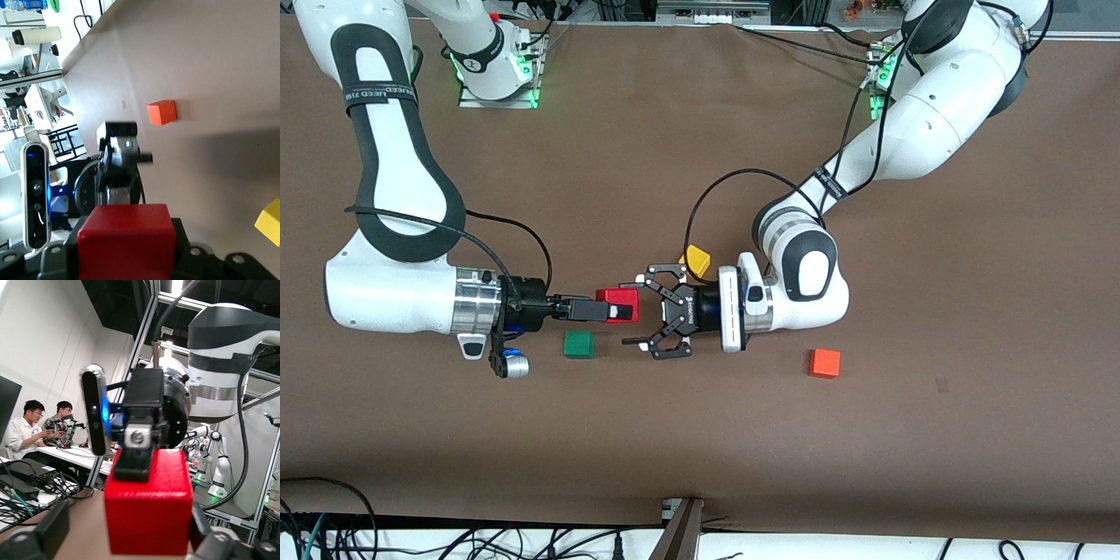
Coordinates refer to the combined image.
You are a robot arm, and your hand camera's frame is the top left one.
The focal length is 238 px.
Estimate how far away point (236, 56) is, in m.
0.39
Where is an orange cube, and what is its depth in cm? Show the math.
Pixel: (162, 112)
Edges: (149, 115), (177, 110)
Apparent size = √((177 - 149)² + (115 - 110)²) = 28 px
Real size ≈ 6.9 cm
Depth = focal length · real size / apparent size = 238 · 6.9 / 28 = 58.6 cm
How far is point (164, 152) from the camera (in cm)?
67.1
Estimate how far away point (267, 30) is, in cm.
33.4
